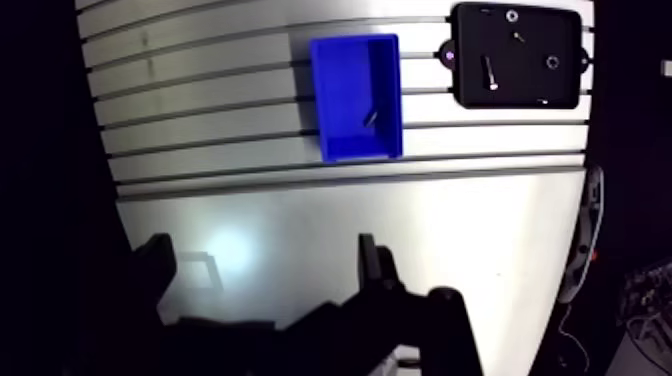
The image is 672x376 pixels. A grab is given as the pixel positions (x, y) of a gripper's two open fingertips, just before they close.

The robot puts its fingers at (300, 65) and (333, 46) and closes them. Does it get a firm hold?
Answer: No

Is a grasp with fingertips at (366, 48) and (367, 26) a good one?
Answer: Yes

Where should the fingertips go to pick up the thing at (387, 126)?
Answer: [[372, 102], [415, 92]]

